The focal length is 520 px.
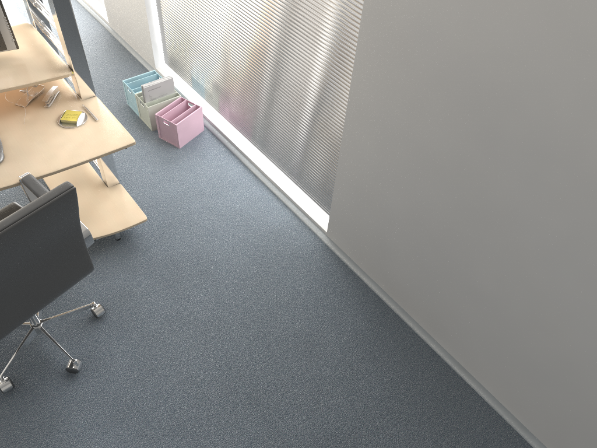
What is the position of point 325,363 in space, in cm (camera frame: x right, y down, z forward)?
(13, 66, 246)

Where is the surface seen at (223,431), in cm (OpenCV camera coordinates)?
(-32, 89, 222)

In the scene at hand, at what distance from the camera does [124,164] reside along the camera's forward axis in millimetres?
3278

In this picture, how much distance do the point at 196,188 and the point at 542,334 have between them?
207 centimetres

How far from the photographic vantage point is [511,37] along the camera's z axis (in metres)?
1.53

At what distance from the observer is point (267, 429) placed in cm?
224

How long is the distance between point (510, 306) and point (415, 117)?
83cm

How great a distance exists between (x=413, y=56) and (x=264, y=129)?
1402mm

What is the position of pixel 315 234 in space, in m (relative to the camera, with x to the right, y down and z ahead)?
(0.10, 0.06, 2.99)

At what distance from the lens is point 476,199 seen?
1.93 m

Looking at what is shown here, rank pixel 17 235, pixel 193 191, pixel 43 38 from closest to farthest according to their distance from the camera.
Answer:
pixel 17 235
pixel 43 38
pixel 193 191

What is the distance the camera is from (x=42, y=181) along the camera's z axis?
10.3 feet

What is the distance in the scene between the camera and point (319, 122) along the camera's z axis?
8.66 feet

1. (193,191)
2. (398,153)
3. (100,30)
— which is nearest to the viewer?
(398,153)

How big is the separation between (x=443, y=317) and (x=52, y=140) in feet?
6.39

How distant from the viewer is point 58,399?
227 centimetres

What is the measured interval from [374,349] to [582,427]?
91 cm

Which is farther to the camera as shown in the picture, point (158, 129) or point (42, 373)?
point (158, 129)

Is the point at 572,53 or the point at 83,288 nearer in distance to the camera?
the point at 572,53

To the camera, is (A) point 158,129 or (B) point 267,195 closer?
(B) point 267,195

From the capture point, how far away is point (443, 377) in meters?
2.45

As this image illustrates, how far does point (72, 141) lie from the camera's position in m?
2.30

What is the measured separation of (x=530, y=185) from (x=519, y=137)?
0.55ft
